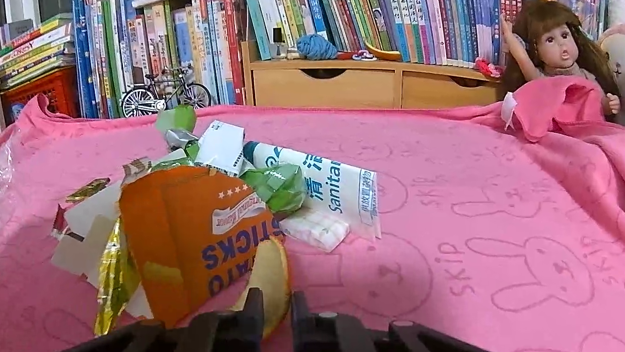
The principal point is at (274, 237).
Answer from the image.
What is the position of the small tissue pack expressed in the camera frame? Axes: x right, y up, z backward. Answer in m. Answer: 0.028, -0.010, -0.229
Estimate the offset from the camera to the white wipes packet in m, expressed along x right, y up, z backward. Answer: 0.033, 0.014, -0.223
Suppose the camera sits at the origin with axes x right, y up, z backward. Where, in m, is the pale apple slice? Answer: 0.000, -0.030, -0.145
